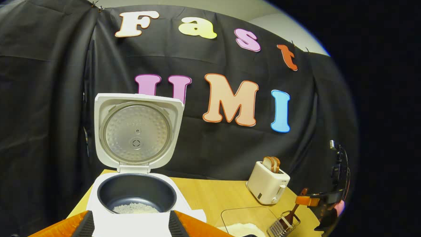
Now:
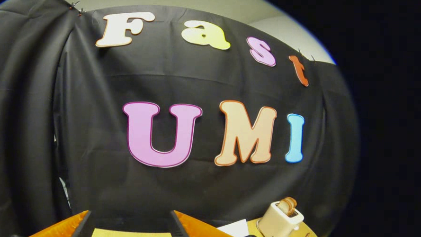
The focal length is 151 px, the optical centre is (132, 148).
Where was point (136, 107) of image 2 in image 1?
[144, 77]
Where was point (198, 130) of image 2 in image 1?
[189, 93]
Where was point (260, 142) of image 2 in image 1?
[243, 108]
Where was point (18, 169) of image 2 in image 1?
[56, 115]
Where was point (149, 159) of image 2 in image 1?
hidden
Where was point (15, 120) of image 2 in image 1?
[58, 82]
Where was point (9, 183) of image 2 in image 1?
[48, 122]
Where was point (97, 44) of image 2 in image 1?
[116, 35]
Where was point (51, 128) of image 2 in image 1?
[82, 89]
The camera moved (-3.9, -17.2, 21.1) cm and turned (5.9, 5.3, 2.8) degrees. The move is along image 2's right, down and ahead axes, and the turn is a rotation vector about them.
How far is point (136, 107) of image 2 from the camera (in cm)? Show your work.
Match in image 1: (144, 77)
Lens distortion: too large to triangulate
Depth by eye ≈ 55.4 cm
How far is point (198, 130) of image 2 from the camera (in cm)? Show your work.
Match in image 1: (189, 93)
Lens distortion: too large to triangulate
Depth by eye ≈ 52.3 cm
